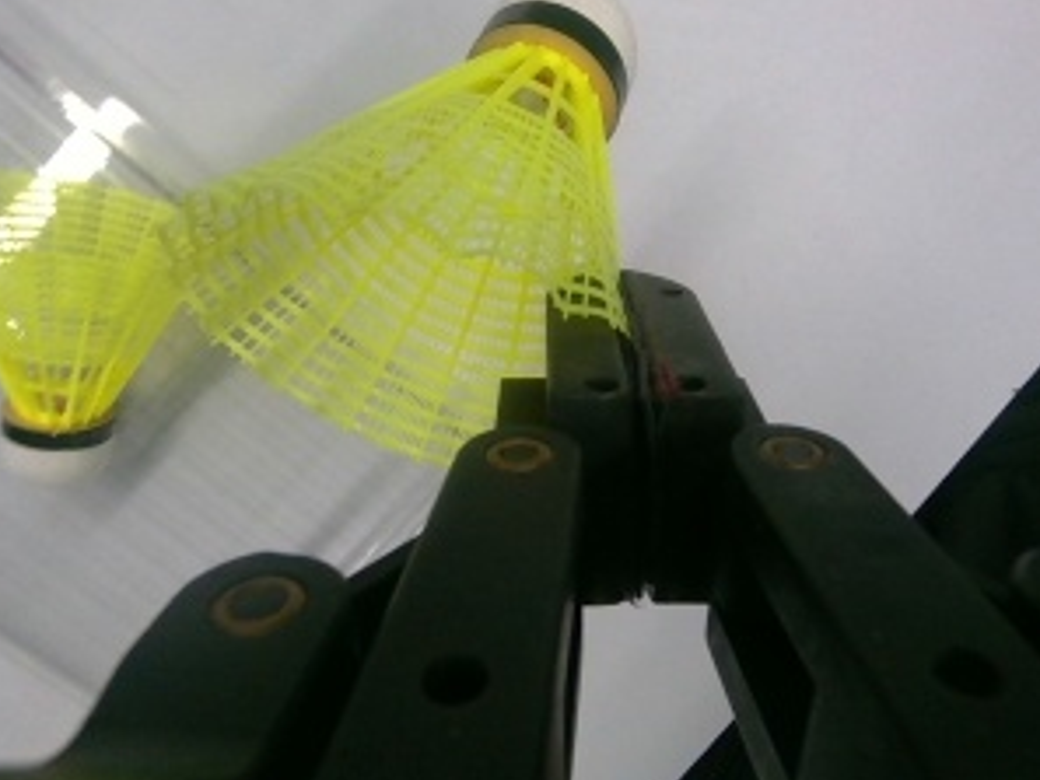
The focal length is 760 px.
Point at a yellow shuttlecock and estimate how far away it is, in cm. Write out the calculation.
Location: (47, 246)
Edge pixels: (35, 177), (47, 450)
Size in pixels = sqrt((47 - 35)^2 + (450 - 177)^2) = 273 px
Physical size: about 7.4 cm
Distance from the camera = focal length * physical size / size in pixels = 760 * 7.4 / 273 = 20.6 cm
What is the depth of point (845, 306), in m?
0.262
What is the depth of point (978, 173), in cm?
26.4
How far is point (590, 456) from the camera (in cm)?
8.7
